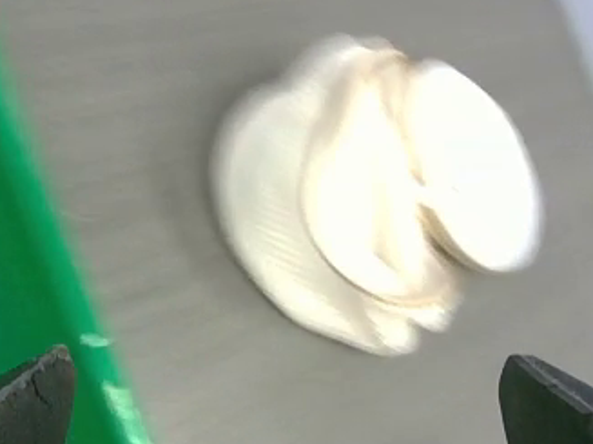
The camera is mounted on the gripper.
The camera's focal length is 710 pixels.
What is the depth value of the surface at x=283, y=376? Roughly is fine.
The camera is 16 in from the surface at x=283, y=376.
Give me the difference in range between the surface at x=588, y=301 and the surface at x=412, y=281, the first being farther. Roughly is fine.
Estimated 9 in.
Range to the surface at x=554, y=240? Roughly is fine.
Roughly 24 in from the viewpoint.
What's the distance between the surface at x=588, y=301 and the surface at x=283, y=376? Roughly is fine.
roughly 13 in
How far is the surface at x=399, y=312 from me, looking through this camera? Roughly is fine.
That's 16 in.
